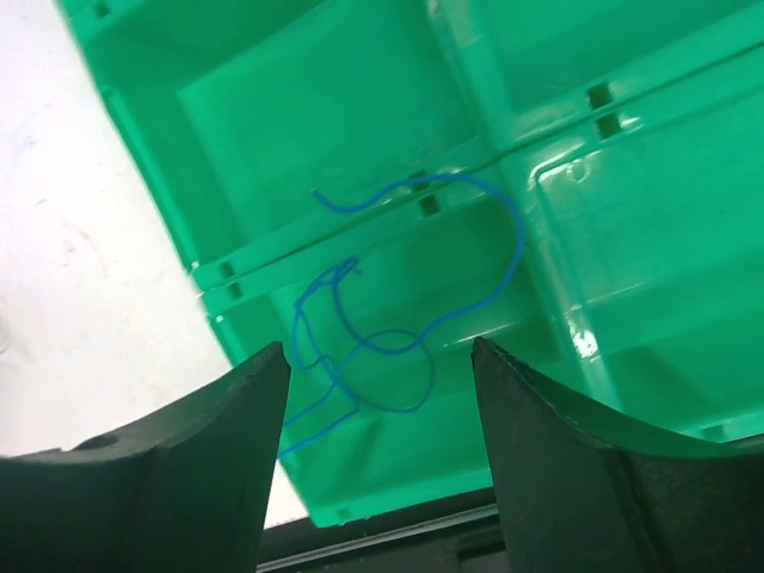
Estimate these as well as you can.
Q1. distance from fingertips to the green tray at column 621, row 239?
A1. 5.7 inches.

